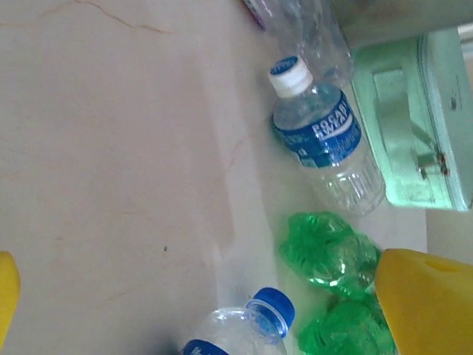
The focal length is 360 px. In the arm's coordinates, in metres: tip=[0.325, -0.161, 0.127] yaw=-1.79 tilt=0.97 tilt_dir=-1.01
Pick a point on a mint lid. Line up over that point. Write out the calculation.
Mint lid: at (408, 136)
Where the gripper would land: (29, 239)
Gap right in the image ≈ 0.417 m
Gap up in the image ≈ 0.089 m
Image right, in the arm's axes = (cos(yaw), sin(yaw)) = (cos(-1.79), sin(-1.79)) = (-0.217, -0.976)
Image up, in the arm's axes = (-sin(yaw), cos(yaw)) = (0.976, -0.217)
Move = gap right × image right + gap up × image up = 0.417 × (-0.217, -0.976) + 0.089 × (0.976, -0.217) = (-0.004, -0.426) m
Goal = tip + move = (0.325, -0.161) + (-0.004, -0.426) = (0.321, -0.587) m
Length of the move = √((-0.004)² + (-0.426)²) = 0.426 m
Lined up before the move (within 0.02 m)? 0.426 ≥ 0.02, so no
